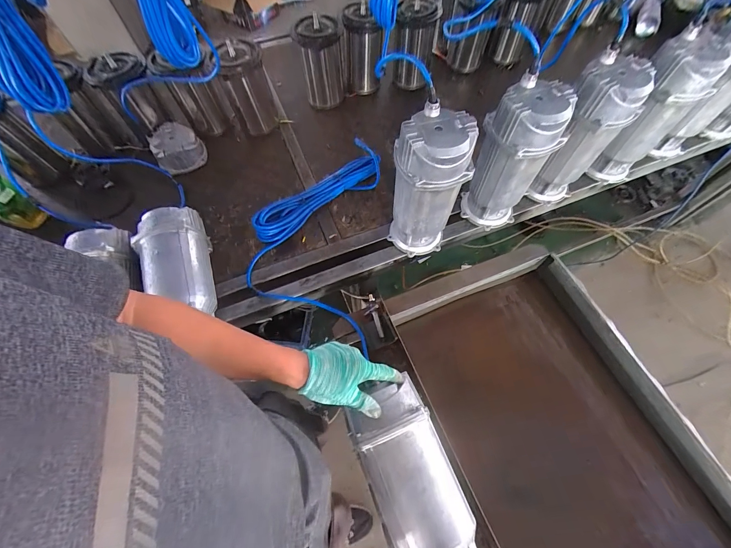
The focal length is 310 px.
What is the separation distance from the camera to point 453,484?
443 mm

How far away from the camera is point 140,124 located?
2.786ft

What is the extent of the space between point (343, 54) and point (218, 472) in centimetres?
108.1

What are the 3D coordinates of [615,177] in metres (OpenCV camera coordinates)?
(0.674, -0.259, 0.829)

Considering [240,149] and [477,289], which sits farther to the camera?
[240,149]

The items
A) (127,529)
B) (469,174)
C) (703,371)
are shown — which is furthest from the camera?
(703,371)

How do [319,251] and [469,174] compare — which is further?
[319,251]

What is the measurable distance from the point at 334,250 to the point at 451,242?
296 mm

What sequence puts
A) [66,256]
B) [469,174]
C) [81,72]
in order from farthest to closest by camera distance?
1. [81,72]
2. [469,174]
3. [66,256]

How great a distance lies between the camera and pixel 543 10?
1.023 metres

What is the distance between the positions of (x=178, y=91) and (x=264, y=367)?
2.648 feet

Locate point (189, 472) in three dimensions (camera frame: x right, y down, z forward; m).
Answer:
(-0.125, 0.140, 0.217)

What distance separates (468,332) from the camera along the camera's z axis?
2.532 feet

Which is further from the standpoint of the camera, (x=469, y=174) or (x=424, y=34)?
(x=424, y=34)

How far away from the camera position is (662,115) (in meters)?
0.657

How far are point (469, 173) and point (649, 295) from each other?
170.3 cm

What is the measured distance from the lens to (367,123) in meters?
1.022

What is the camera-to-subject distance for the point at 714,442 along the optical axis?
50.13 inches

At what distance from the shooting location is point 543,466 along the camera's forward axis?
0.673m

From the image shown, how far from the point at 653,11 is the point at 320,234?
5.084ft

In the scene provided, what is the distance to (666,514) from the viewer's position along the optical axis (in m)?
0.570

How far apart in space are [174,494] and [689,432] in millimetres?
834

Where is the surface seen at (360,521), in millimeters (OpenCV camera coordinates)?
(-20, 910, 1131)
